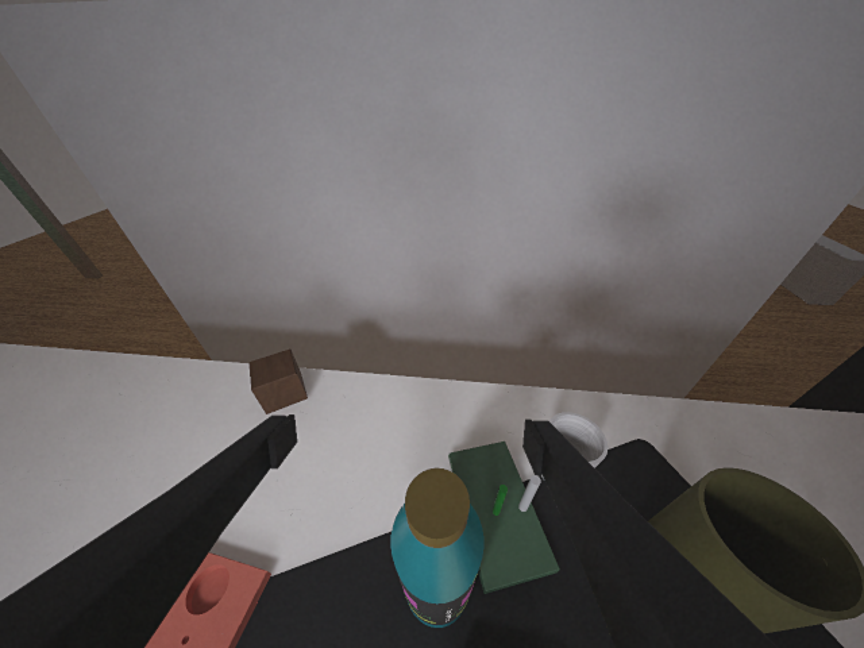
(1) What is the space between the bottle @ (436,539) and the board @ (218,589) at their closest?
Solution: 11.1 cm.
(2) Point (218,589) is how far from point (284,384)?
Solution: 18.2 cm.
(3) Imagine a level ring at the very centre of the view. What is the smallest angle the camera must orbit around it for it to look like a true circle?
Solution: 50 deg.
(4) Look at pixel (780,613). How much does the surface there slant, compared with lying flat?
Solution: 90 deg.
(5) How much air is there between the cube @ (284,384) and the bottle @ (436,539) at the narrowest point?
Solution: 21.7 cm.
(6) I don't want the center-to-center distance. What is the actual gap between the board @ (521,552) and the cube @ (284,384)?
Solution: 19.3 cm.
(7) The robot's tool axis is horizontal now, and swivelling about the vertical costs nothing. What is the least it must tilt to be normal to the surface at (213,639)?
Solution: 90 deg.
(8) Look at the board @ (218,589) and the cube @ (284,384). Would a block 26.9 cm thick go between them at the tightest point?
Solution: No.
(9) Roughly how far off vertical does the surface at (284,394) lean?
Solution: 0 deg.
